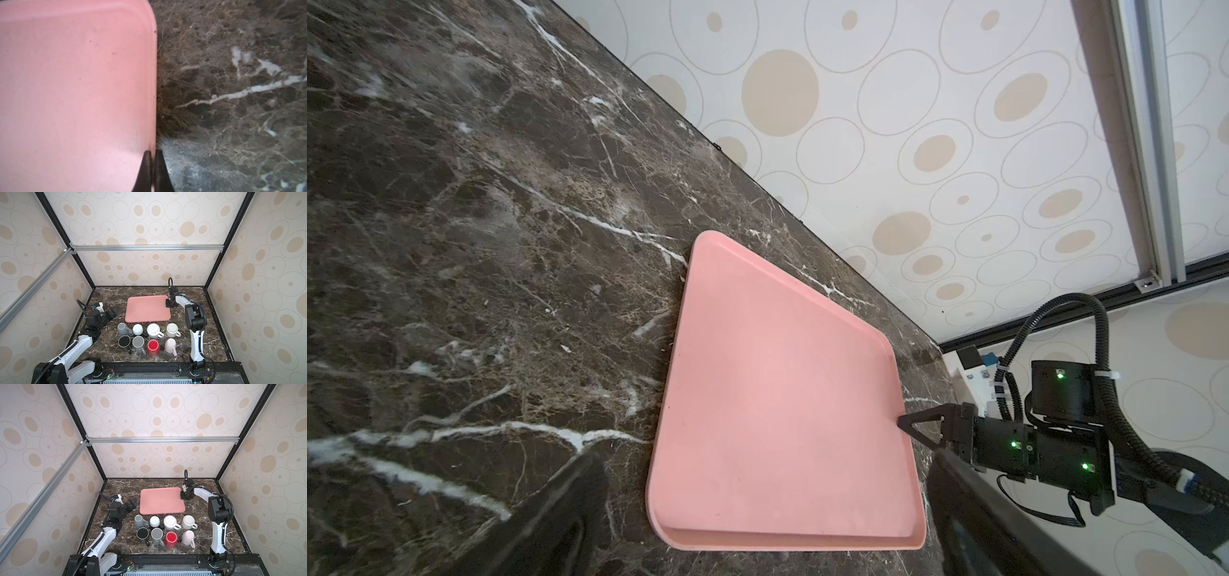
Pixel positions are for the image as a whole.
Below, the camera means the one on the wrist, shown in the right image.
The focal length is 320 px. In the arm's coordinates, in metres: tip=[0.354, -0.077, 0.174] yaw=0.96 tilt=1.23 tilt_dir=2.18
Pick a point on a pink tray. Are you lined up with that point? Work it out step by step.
Pink tray: at (781, 389)
Where the gripper would land if lowered straight down: (565, 506)
Offset right in the image ~ 0.183 m
Offset up in the image ~ 0.108 m
Image right, in the arm's axes = (cos(yaw), sin(yaw)) = (cos(0.96), sin(0.96)) = (0.574, 0.819)
Image up, in the arm's axes = (-sin(yaw), cos(yaw)) = (-0.819, 0.574)
Move = offset right * image right + offset up * image up = 0.183 * (0.574, 0.819) + 0.108 * (-0.819, 0.574) = (0.017, 0.212) m
Target = tip + move = (0.354, -0.077) + (0.017, 0.212) = (0.371, 0.135) m
Distance to move = sqrt(0.017**2 + 0.212**2) = 0.213 m
Lined up (within 0.02 m)? 0.213 >= 0.02, so no
